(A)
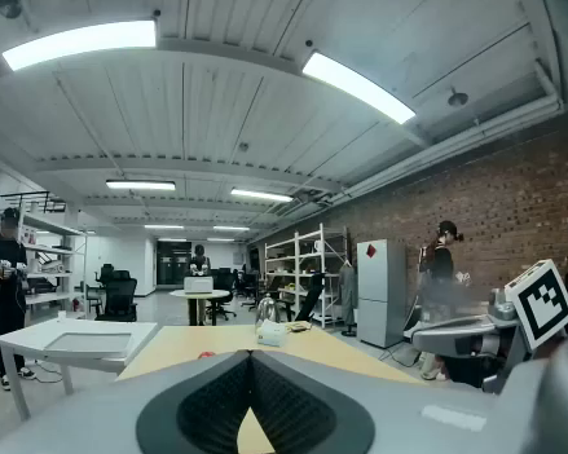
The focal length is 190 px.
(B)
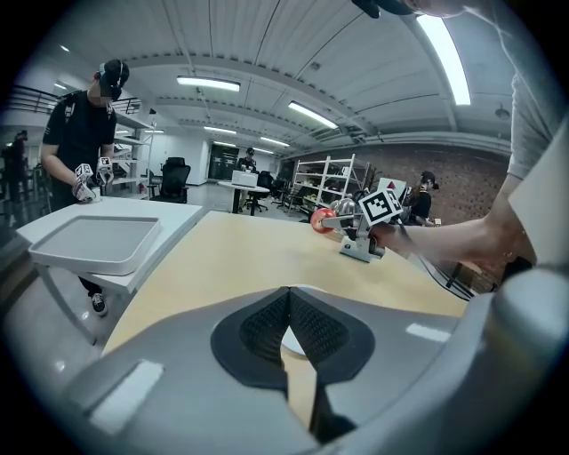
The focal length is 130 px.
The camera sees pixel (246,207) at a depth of 384 cm.
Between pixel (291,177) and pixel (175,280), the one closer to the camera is pixel (175,280).
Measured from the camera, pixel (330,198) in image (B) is 411 cm away.
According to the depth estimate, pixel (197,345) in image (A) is 77 cm from the camera.
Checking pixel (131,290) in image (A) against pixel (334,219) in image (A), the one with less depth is pixel (131,290) in image (A).
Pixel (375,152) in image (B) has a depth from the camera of 286 cm.
